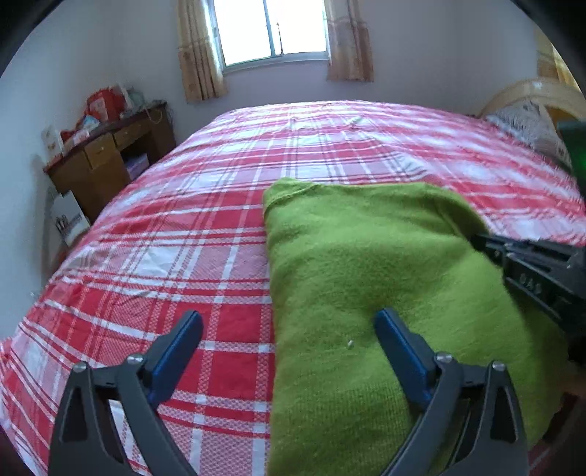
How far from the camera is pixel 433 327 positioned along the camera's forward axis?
10.9cm

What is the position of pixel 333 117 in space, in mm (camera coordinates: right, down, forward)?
(143, -401, 587)

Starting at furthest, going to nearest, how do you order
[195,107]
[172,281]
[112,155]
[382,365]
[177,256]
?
1. [195,107]
2. [112,155]
3. [177,256]
4. [172,281]
5. [382,365]

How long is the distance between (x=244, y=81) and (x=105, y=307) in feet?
6.585

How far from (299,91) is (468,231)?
192.3 cm

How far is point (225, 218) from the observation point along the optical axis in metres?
0.248

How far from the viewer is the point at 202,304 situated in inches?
6.56

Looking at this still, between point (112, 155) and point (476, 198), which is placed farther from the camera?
point (112, 155)

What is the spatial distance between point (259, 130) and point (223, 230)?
45.3 centimetres

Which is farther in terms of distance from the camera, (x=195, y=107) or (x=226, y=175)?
(x=195, y=107)

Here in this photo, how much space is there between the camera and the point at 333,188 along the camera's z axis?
218mm

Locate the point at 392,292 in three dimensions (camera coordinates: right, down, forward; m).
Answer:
(0.066, 0.027, 0.127)

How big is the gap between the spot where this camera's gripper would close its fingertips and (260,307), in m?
0.037

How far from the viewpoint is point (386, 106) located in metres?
0.811

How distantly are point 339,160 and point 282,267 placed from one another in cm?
26.3

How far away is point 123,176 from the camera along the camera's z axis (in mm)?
1200

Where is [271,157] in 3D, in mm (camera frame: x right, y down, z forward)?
(-27, -162, 374)

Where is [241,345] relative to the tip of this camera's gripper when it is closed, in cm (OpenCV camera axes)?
(-3.0, 3.0, 0.9)

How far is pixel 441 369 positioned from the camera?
0.185ft

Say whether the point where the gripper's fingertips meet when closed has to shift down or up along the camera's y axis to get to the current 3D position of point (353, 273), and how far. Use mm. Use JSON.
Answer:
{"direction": "up", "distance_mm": 20}

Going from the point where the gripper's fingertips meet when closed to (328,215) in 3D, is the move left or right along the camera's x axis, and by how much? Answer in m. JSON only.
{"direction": "right", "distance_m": 0.036}

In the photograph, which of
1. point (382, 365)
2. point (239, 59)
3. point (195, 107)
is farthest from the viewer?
point (195, 107)

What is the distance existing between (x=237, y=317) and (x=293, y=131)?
19.60 inches

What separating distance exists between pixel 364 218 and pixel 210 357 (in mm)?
161

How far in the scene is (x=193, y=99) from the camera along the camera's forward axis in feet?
4.931

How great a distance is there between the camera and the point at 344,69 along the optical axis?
1312mm

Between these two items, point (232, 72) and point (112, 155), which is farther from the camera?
point (232, 72)
